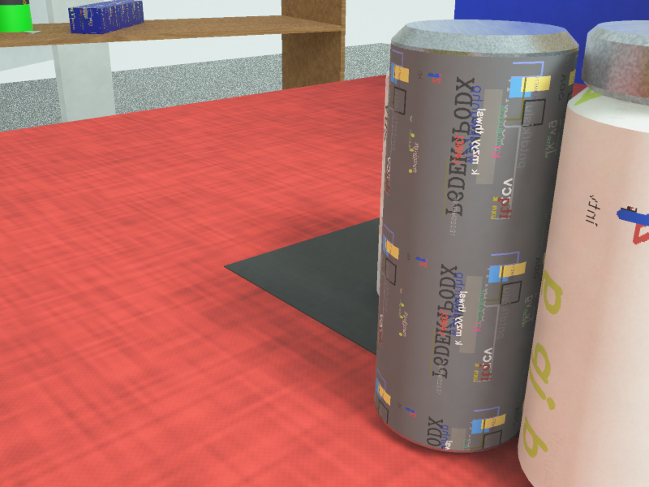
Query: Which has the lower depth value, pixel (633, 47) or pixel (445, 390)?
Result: pixel (633, 47)
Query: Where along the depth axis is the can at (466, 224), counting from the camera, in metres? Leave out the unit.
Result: 0.197
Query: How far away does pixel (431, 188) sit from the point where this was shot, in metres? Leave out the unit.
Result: 0.198
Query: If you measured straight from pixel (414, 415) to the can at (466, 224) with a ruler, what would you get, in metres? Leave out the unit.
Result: 0.069
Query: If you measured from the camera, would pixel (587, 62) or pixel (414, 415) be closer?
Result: pixel (587, 62)
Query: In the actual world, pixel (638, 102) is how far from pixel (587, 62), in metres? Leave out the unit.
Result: 0.020
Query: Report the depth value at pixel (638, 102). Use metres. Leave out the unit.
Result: 0.160
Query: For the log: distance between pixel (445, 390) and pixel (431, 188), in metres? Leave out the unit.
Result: 0.065
